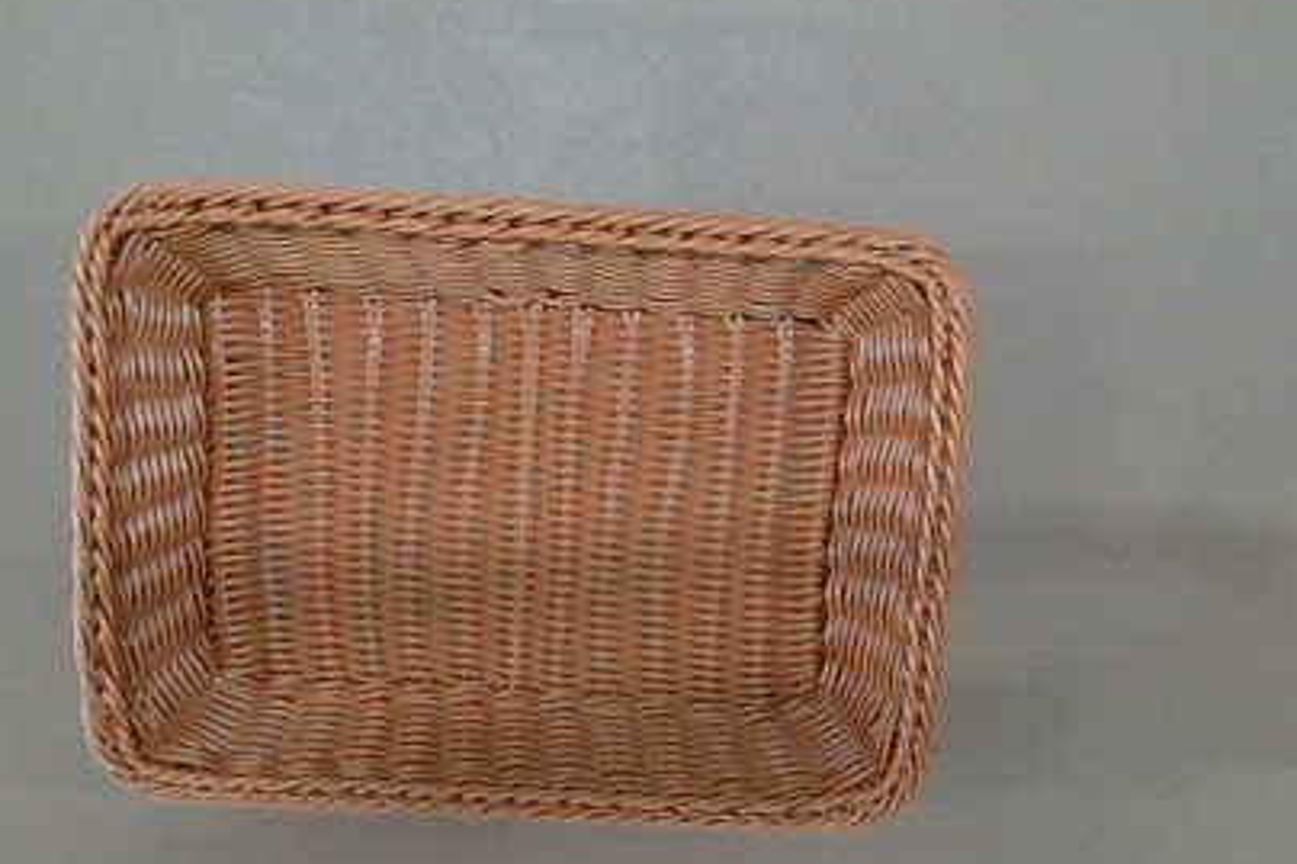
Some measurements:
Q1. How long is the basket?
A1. My estimate is 34.0 centimetres.

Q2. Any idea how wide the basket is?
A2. The basket: about 23.9 centimetres.

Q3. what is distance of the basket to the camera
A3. About 54.3 centimetres.

